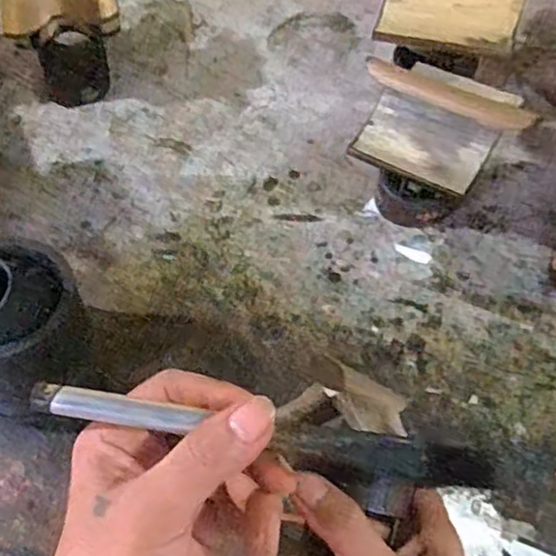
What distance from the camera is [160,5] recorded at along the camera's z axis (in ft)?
2.512

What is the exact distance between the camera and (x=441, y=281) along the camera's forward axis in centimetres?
56.2

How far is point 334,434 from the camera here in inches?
11.92

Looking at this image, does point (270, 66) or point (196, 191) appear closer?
point (196, 191)

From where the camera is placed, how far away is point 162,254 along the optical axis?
0.571 m

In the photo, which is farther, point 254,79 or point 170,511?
point 254,79

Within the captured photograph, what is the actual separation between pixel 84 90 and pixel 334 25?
28.6cm

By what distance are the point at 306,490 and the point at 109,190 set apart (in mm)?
402

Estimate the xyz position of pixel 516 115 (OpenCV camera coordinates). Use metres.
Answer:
(0.176, -0.120, 0.517)

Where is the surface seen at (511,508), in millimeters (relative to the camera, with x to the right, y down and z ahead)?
(158, 159, 453)

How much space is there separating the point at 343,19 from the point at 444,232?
12.00 inches

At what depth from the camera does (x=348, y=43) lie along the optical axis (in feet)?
2.392

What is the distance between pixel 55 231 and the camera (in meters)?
0.585

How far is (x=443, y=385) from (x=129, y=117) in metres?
0.408

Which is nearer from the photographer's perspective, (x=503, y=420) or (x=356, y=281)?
(x=503, y=420)

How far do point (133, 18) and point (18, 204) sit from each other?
28.7 cm

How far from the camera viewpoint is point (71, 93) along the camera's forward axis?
0.670 m

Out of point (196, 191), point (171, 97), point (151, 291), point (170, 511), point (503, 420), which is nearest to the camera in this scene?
point (170, 511)

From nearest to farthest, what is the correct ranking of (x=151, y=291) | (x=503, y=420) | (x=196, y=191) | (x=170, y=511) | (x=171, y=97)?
(x=170, y=511), (x=503, y=420), (x=151, y=291), (x=196, y=191), (x=171, y=97)

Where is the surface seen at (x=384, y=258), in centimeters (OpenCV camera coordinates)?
(9.0, -1.6, 57.4)

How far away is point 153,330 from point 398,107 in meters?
0.262

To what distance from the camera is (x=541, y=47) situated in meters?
0.730

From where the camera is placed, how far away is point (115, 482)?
252 millimetres
